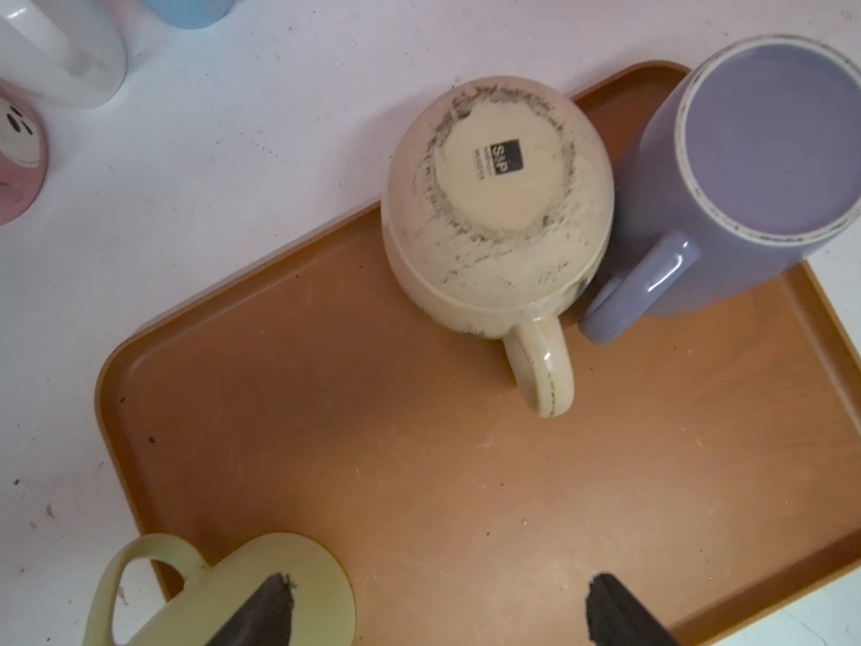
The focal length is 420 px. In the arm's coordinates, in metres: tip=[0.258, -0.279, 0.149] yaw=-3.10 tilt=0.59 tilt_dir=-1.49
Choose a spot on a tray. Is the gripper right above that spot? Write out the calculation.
Tray: pixel (485, 489)
Where the gripper would land: (444, 495)
Error right in the picture ~ 0.022 m
Error up in the picture ~ 0.003 m
Picture right, in the arm's axes = (cos(yaw), sin(yaw)) = (cos(-3.10), sin(-3.10)) = (-0.999, -0.042)
Picture up, in the arm's axes = (-sin(yaw), cos(yaw)) = (0.042, -0.999)
Move = error right * picture right + error up * picture up = 0.022 * (-0.999, -0.042) + 0.003 * (0.042, -0.999) = (-0.022, -0.004) m
New position = tip + move = (0.258, -0.279) + (-0.022, -0.004) = (0.236, -0.283) m
Distance to move = sqrt((-0.022)**2 + (-0.004)**2) = 0.022 m
Lined up (within 0.02 m)? 0.022 >= 0.02, so no
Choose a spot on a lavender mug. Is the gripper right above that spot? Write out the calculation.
Lavender mug: pixel (775, 142)
Where the gripper would land: (444, 495)
Error right in the picture ~ 0.120 m
Error up in the picture ~ 0.130 m
Picture right, in the arm's axes = (cos(yaw), sin(yaw)) = (cos(-3.10), sin(-3.10)) = (-0.999, -0.042)
Picture up, in the arm's axes = (-sin(yaw), cos(yaw)) = (0.042, -0.999)
Move = error right * picture right + error up * picture up = 0.120 * (-0.999, -0.042) + 0.130 * (0.042, -0.999) = (-0.114, -0.135) m
New position = tip + move = (0.258, -0.279) + (-0.114, -0.135) = (0.144, -0.414) m
Distance to move = sqrt((-0.114)**2 + (-0.135)**2) = 0.177 m
Lined up (within 0.02 m)? 0.177 >= 0.02, so no
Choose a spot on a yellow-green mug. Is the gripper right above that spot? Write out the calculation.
Yellow-green mug: pixel (189, 611)
Where the gripper would land: (444, 495)
Error right in the picture ~ -0.099 m
Error up in the picture ~ -0.031 m
Picture right, in the arm's axes = (cos(yaw), sin(yaw)) = (cos(-3.10), sin(-3.10)) = (-0.999, -0.042)
Picture up, in the arm's axes = (-sin(yaw), cos(yaw)) = (0.042, -0.999)
Move = error right * picture right + error up * picture up = -0.099 * (-0.999, -0.042) + (-0.031) * (0.042, -0.999) = (0.098, 0.035) m
New position = tip + move = (0.258, -0.279) + (0.098, 0.035) = (0.356, -0.244) m
Distance to move = sqrt(0.098**2 + 0.035**2) = 0.104 m
Lined up (within 0.02 m)? 0.104 >= 0.02, so no
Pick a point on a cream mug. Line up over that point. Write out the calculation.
Cream mug: pixel (498, 193)
Where the gripper would land: (444, 495)
Error right in the picture ~ 0.020 m
Error up in the picture ~ 0.114 m
Picture right, in the arm's axes = (cos(yaw), sin(yaw)) = (cos(-3.10), sin(-3.10)) = (-0.999, -0.042)
Picture up, in the arm's axes = (-sin(yaw), cos(yaw)) = (0.042, -0.999)
Move = error right * picture right + error up * picture up = 0.020 * (-0.999, -0.042) + 0.114 * (0.042, -0.999) = (-0.015, -0.115) m
New position = tip + move = (0.258, -0.279) + (-0.015, -0.115) = (0.243, -0.394) m
Distance to move = sqrt((-0.015)**2 + (-0.115)**2) = 0.116 m
Lined up to begin with (within 0.02 m)? 0.116 >= 0.02, so no
